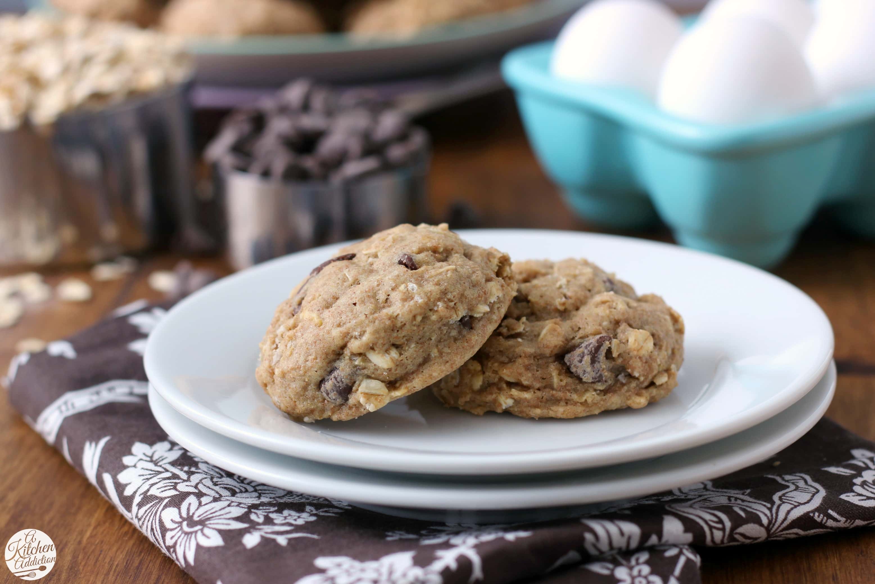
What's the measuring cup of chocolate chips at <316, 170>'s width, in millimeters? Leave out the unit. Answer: 57
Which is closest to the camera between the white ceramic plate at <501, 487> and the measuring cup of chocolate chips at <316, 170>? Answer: white ceramic plate
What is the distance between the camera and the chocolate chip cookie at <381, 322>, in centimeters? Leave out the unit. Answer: 29.5
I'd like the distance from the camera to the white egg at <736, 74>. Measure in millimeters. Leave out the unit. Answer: 413
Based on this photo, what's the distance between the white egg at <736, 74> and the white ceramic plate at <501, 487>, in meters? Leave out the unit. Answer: 0.187
